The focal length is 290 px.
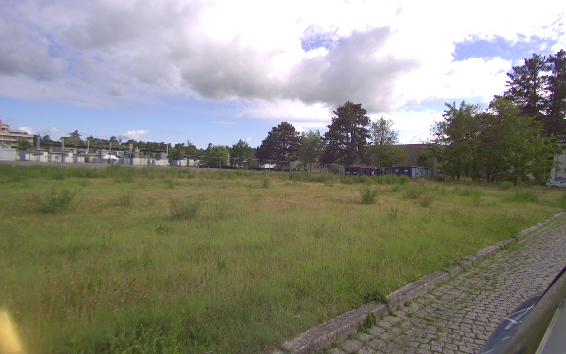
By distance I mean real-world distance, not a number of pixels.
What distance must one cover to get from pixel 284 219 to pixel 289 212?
1.41 meters

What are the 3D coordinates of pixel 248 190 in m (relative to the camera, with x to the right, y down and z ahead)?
(-1.61, 0.88, 15.61)

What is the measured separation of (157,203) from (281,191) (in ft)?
26.0

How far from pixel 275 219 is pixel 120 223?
3714 millimetres

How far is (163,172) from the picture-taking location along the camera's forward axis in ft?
72.5

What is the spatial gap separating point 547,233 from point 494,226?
1897 mm

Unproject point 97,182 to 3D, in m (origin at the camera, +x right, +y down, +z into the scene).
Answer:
(-9.97, 0.48, 16.05)

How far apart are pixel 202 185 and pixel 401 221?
1297 centimetres

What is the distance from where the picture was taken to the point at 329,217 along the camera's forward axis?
26.0 ft

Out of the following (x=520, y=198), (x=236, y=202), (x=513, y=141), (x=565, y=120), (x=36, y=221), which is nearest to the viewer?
(x=36, y=221)

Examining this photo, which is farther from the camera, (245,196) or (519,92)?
(519,92)

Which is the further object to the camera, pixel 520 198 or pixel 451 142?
pixel 451 142

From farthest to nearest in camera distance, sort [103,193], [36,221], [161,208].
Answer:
[103,193]
[161,208]
[36,221]

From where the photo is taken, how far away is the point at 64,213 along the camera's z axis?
24.4 feet

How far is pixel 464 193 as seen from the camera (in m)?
17.5

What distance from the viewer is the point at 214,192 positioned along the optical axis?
14104 mm

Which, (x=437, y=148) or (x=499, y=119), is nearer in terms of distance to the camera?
(x=499, y=119)

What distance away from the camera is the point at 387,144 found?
73.0 m

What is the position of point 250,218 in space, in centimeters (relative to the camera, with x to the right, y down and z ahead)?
(-76, 113, 765)

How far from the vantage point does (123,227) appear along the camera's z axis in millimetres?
6239

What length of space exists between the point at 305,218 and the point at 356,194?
27.7 ft

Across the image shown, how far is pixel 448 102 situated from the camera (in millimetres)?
38843

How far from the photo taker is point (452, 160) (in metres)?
38.2
